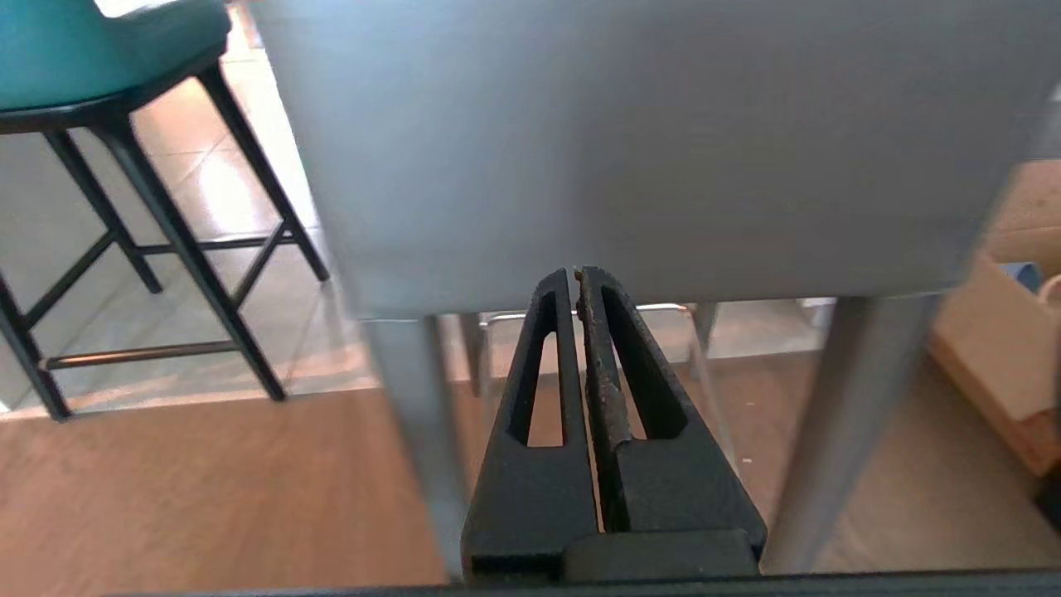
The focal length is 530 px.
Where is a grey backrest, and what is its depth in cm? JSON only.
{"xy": [731, 148], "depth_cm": 26.1}
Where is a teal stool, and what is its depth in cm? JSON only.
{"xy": [89, 63], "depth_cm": 63.1}
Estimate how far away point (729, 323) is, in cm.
108.6
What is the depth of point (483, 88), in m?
0.239
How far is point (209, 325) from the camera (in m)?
1.164
